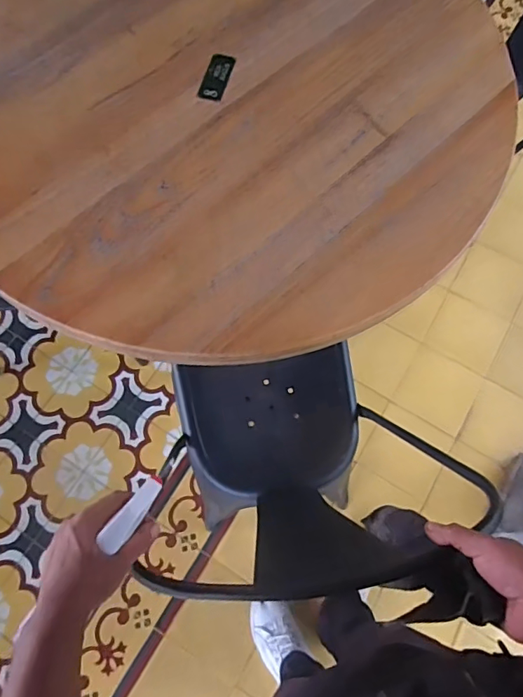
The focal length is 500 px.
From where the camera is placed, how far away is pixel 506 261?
60.09 inches

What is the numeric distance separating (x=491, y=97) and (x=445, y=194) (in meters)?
0.201

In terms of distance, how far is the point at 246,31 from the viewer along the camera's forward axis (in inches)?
34.23

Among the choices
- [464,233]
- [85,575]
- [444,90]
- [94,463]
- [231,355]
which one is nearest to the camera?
[85,575]

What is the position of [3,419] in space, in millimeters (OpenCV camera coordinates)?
(-717, 197, 1386)

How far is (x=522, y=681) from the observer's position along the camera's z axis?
0.385 meters

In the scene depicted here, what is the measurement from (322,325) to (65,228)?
1.320 ft

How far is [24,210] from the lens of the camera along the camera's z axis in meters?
0.744

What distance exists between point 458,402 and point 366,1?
3.246 feet

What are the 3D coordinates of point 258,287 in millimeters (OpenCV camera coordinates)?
(-4, -84, 691)

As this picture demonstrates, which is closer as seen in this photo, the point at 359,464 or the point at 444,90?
the point at 444,90

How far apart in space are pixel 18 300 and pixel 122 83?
41.8 centimetres

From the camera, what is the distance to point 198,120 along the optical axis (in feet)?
2.629

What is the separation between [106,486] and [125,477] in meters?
0.059

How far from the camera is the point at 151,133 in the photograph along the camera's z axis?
0.791 metres

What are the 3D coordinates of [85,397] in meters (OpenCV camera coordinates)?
(-0.493, 0.136, 1.396)

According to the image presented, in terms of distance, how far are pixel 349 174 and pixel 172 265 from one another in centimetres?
30.3

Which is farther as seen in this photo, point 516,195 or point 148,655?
point 516,195

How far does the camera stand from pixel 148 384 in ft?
4.644

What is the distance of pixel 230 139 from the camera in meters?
0.789

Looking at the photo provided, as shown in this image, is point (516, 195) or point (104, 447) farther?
point (516, 195)

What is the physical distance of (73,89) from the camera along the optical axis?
0.828m

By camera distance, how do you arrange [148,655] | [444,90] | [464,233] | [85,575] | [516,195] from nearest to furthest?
[85,575]
[464,233]
[444,90]
[148,655]
[516,195]
